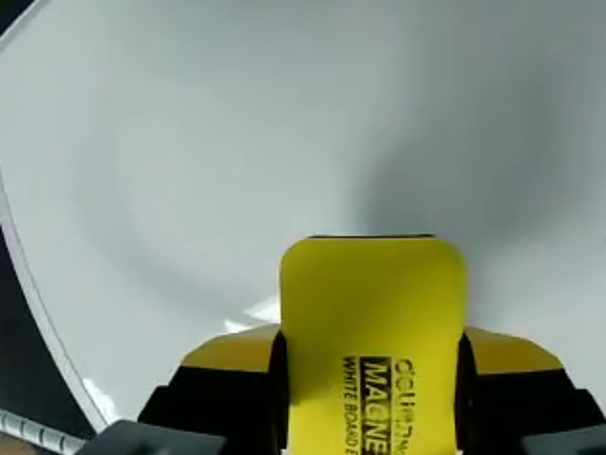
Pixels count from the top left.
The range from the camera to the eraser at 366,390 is 97 millimetres.
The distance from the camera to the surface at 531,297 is 173 millimetres.
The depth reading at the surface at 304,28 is 186 millimetres.
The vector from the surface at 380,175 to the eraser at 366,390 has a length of 110 millimetres.
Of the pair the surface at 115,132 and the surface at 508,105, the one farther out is the surface at 115,132.
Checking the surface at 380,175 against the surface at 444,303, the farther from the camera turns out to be the surface at 380,175.
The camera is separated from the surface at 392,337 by 98 millimetres.
